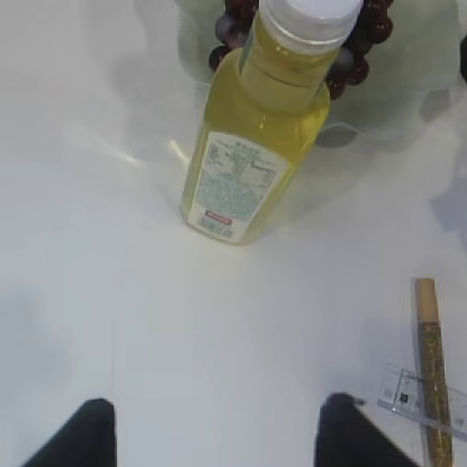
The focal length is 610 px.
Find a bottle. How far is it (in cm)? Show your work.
Location: (268, 106)
Opposite edges: (209, 96), (319, 129)
Apparent size = sqrt((319 - 209)^2 + (129 - 96)^2) = 115 px
Actual size: about 5.8 cm
Depth = focal length * actual size / apparent size = 610 * 5.8 / 115 = 30.8 cm
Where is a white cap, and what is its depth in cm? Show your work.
Location: (306, 25)
Opposite edges: (267, 27), (353, 27)
Apparent size = 353 - 267 = 86 px
Actual size: about 3.5 cm
Depth = focal length * actual size / apparent size = 610 * 3.5 / 86 = 24.8 cm
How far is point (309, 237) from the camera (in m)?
0.437
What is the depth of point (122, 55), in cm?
46.4
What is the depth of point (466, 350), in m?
0.427
